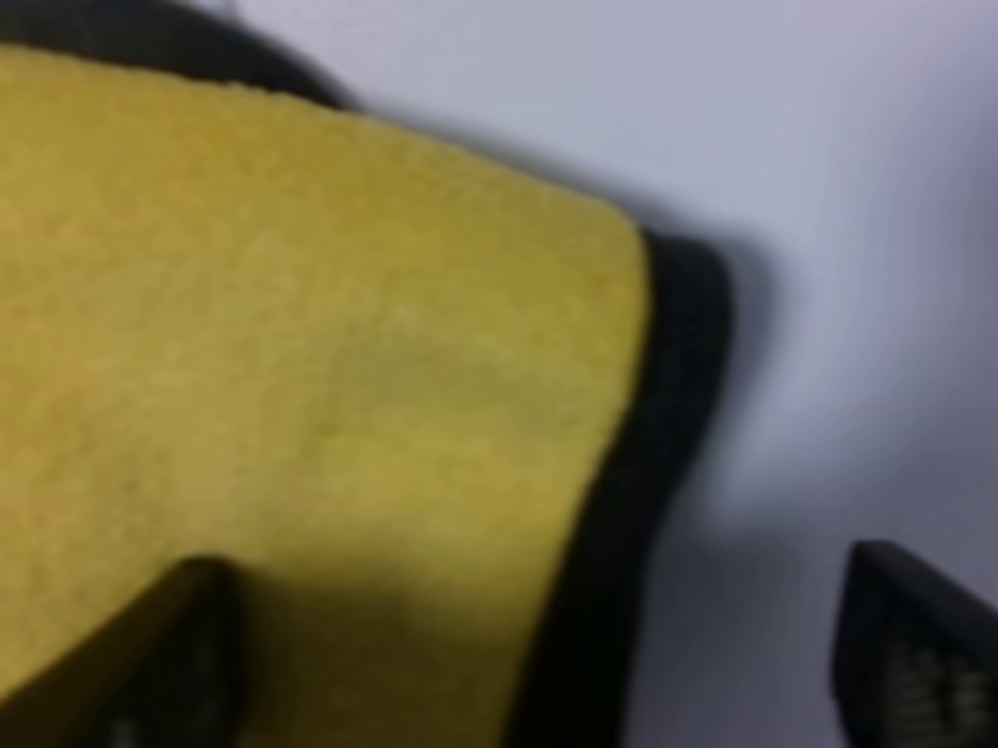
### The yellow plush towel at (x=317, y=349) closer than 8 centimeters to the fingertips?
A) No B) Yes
B

